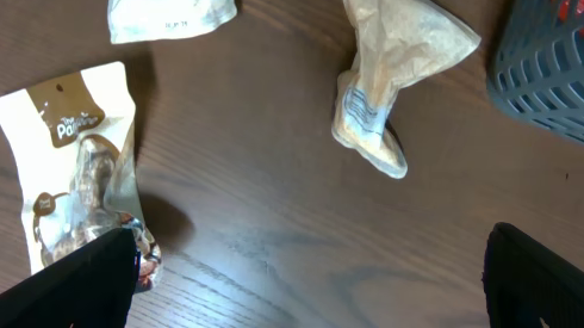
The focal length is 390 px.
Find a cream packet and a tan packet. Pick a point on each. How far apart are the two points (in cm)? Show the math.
Cream packet: pixel (171, 0), depth ≈ 36.2 cm
Tan packet: pixel (64, 118), depth ≈ 37.7 cm
Difference across the image ≈ 15.5 cm
Depth difference = 37.7 - 36.2 = 1.5 cm
Distance = √(difference across the image² + depth difference²) = √(15.5² + 1.5²) = 15.6 cm
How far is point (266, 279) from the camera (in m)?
0.376
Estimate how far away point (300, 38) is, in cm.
40.8
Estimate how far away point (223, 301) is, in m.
0.373
